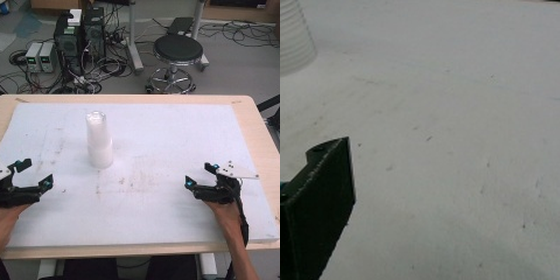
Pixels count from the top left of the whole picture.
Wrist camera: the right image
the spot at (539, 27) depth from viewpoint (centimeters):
30.6
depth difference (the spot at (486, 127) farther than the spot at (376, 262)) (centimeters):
6.1
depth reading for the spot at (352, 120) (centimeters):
21.9
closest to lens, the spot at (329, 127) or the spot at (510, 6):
spot at (329, 127)
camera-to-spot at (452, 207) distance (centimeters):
15.2
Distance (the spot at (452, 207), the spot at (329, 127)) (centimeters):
11.1
